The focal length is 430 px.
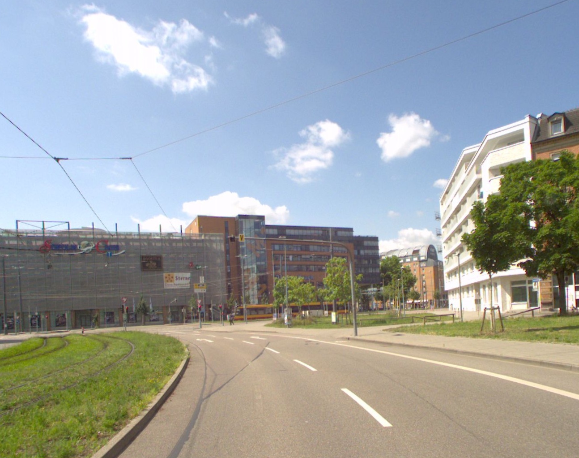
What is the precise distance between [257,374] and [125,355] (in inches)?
363

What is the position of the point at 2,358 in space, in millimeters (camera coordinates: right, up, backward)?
(-13688, -6069, -19999)

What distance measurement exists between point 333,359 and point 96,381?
24.4 feet

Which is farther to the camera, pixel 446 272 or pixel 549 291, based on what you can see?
pixel 446 272

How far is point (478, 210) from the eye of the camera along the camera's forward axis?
1928cm

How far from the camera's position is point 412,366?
11235mm

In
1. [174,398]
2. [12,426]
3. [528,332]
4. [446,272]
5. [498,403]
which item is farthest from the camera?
[446,272]

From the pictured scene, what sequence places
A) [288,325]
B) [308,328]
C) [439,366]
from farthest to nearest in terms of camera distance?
1. [288,325]
2. [308,328]
3. [439,366]

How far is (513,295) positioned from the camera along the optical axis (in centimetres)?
4427

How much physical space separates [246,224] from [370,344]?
9.24 metres

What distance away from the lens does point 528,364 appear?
10494 mm

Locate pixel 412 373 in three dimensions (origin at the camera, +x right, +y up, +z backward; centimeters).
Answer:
(297, -342, -1001)

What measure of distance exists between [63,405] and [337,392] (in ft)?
16.2

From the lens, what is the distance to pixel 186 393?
840 cm

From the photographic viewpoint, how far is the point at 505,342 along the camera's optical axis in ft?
48.8

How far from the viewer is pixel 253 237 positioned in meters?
24.2

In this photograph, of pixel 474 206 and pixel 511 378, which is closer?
pixel 511 378

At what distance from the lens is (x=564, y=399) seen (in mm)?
6486

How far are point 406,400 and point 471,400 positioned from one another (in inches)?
40.3

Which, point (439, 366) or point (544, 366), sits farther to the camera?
point (439, 366)

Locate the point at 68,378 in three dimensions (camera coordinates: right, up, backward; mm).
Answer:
(-5942, -3947, -11190)

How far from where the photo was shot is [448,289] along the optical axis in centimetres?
7890

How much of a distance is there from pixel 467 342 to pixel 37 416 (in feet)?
48.3
